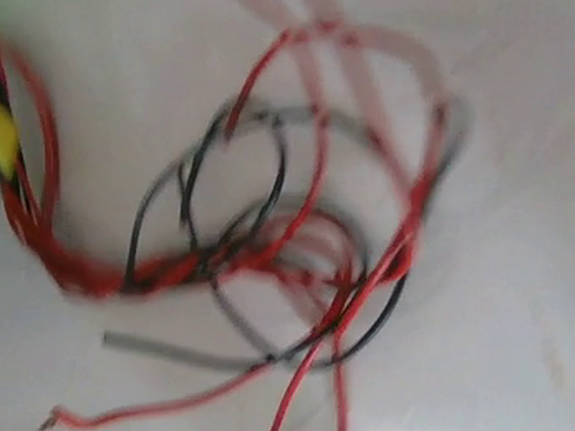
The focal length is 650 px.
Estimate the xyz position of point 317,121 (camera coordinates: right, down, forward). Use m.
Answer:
(0.012, -0.037, 0.268)

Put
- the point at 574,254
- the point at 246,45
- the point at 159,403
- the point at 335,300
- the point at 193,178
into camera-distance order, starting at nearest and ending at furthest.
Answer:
the point at 574,254, the point at 335,300, the point at 246,45, the point at 193,178, the point at 159,403

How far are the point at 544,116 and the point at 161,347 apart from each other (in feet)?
0.693

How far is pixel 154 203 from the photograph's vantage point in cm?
32.5

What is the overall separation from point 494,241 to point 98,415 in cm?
24.9

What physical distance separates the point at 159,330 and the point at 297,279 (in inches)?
3.64

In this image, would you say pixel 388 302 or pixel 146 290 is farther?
pixel 146 290

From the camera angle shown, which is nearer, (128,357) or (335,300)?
(335,300)

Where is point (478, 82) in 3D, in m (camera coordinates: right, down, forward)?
(0.066, -0.046, 0.230)

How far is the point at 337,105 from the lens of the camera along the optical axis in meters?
0.262

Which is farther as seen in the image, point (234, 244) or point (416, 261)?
point (234, 244)

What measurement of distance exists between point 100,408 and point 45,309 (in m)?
0.070

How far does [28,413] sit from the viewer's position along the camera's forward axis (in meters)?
0.406

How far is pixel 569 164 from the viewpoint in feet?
0.699

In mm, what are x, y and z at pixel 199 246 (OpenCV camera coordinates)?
(-41, 15, 308)

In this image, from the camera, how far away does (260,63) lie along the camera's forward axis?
0.283 meters

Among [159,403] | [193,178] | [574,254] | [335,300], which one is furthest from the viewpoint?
[159,403]

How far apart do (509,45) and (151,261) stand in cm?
19.4

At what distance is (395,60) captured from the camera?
0.247 m

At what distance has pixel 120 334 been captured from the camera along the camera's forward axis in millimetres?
348

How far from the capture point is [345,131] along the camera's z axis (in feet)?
0.855

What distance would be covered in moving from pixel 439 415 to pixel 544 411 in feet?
0.129

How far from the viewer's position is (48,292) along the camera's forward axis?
0.382 m
